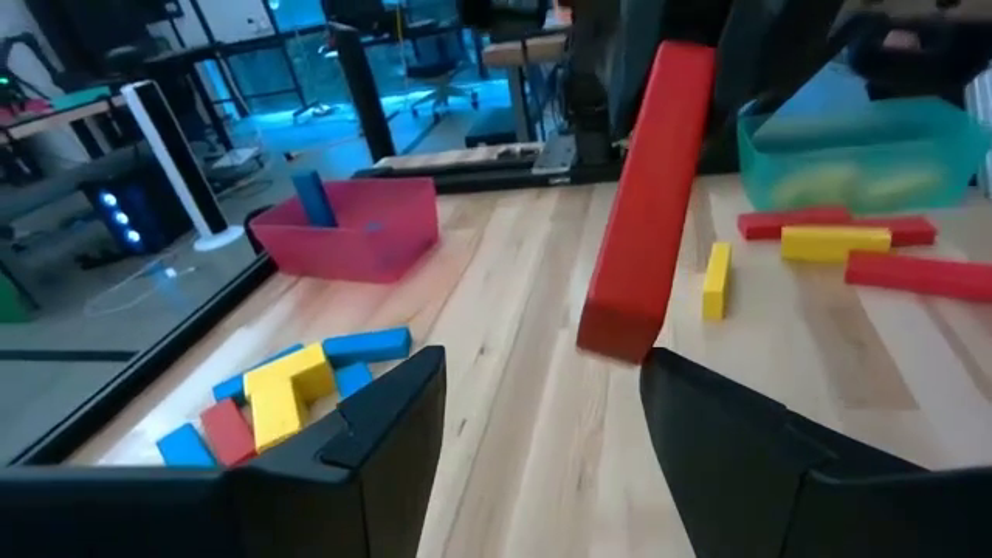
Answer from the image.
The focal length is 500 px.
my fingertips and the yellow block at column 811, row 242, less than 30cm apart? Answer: No
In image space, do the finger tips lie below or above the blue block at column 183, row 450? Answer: Above
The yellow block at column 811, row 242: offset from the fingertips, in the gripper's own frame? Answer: 24.7cm right, 5.4cm down, 30.5cm forward
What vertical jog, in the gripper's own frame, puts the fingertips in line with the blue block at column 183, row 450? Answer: 17.2cm down
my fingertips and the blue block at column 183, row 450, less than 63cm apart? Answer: Yes
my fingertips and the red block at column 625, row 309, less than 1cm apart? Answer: No
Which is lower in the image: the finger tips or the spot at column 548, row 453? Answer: The spot at column 548, row 453
